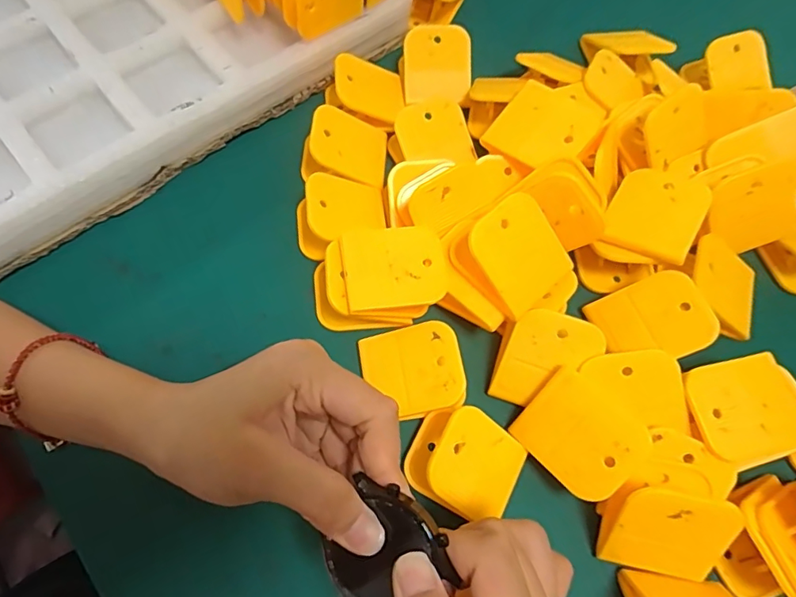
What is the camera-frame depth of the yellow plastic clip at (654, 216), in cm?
28.9
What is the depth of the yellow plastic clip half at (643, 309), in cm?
28.0
